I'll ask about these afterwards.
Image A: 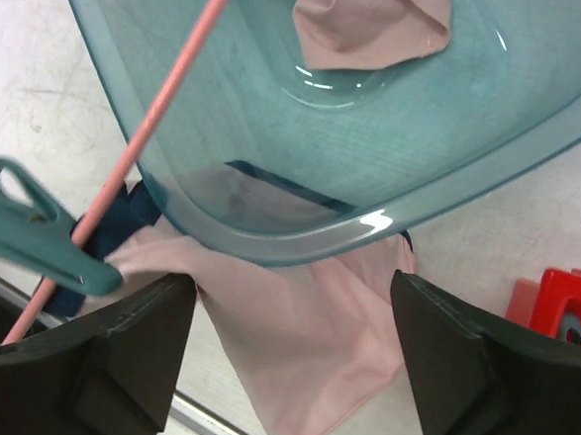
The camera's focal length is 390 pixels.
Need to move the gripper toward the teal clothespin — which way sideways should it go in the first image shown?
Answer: Left.
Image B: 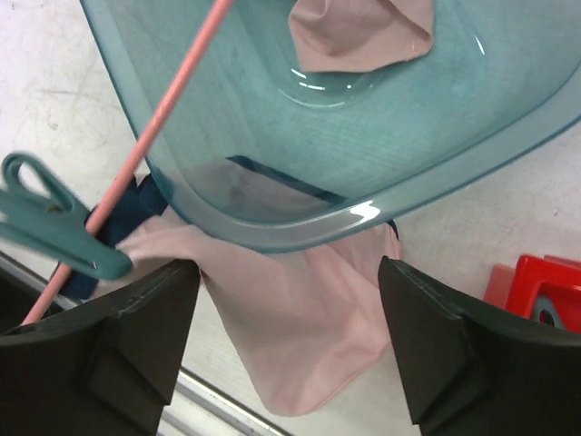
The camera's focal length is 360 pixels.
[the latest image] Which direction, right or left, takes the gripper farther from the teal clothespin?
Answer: Right.
